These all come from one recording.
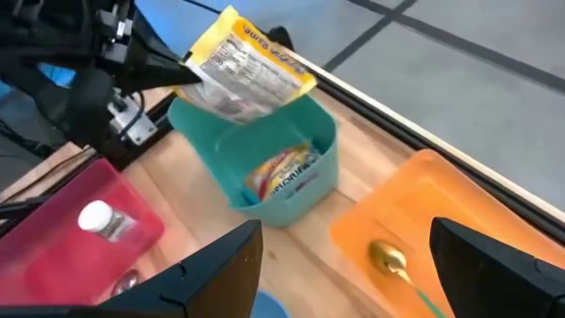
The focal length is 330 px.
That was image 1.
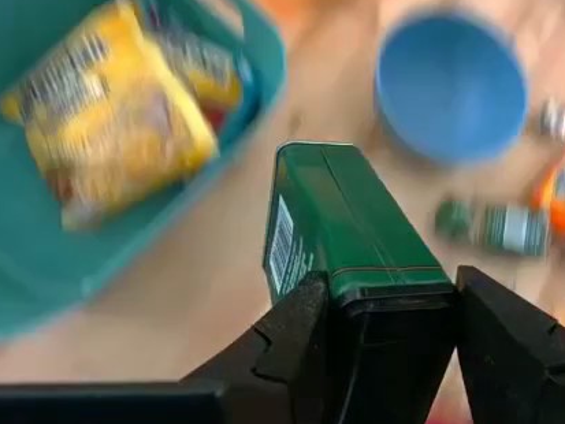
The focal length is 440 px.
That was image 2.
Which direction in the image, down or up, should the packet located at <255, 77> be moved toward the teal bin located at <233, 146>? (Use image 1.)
down
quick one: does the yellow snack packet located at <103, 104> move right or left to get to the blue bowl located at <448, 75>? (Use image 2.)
right
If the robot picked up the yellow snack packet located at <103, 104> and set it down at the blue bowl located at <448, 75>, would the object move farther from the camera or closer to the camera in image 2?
farther
